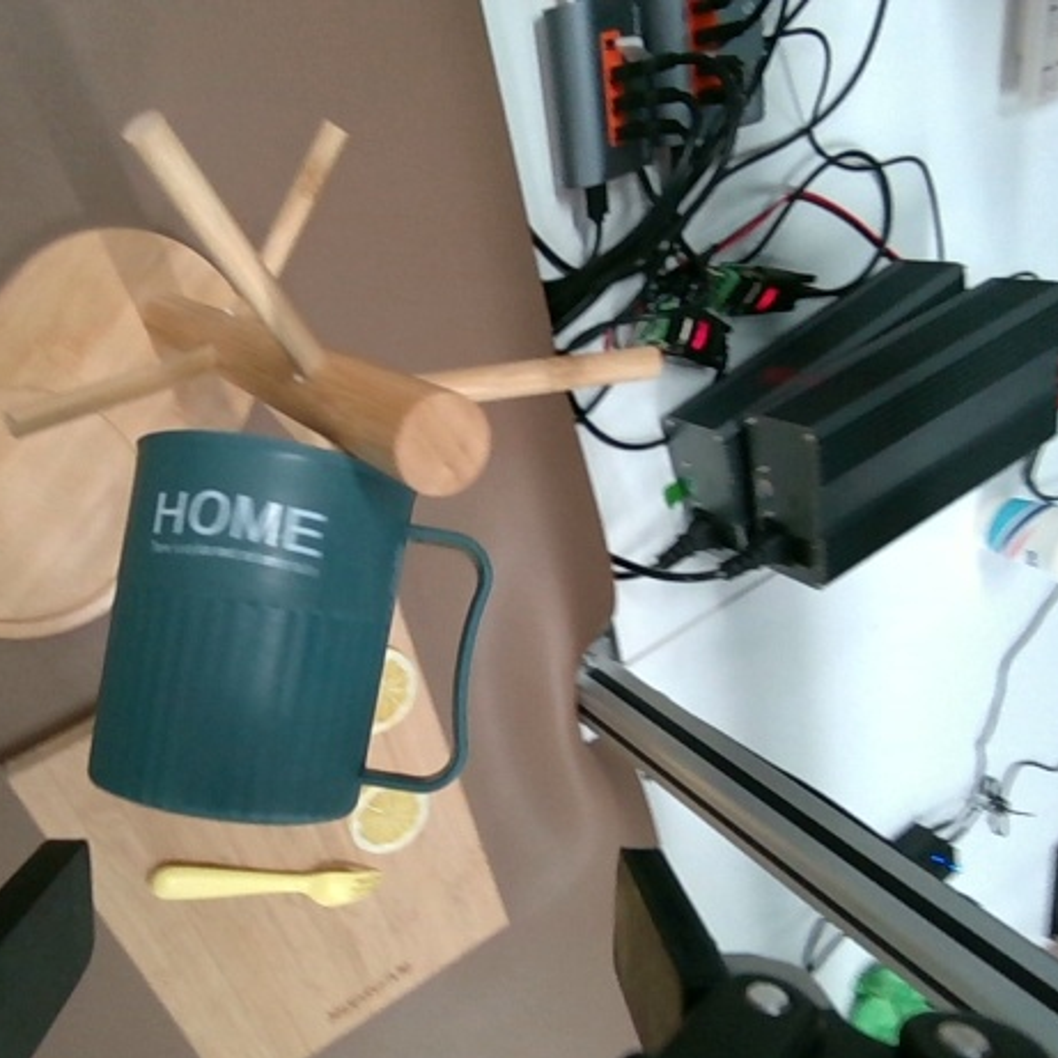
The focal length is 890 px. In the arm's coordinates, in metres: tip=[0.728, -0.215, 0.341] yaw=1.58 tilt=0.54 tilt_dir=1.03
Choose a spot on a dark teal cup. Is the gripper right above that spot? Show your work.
Dark teal cup: pixel (262, 545)
Spot straight below the gripper: (242, 727)
Error right in the image: about 0.012 m
Error up in the image: about 0.042 m
Image right, in the arm's axes = (cos(yaw), sin(yaw)) = (cos(1.58), sin(1.58)) = (-0.009, 1.000)
Image up, in the arm's axes = (-sin(yaw), cos(yaw)) = (-1.000, -0.009)
Move = error right * image right + error up * image up = 0.012 * (-0.009, 1.000) + 0.042 * (-1.000, -0.009) = (-0.042, 0.012) m
Goal = tip + move = (0.728, -0.215) + (-0.042, 0.012) = (0.686, -0.203) m
Length of the move = sqrt((-0.042)^2 + 0.012^2) = 0.044 m
Lined up (within 0.02 m)? 0.044 >= 0.02, so no
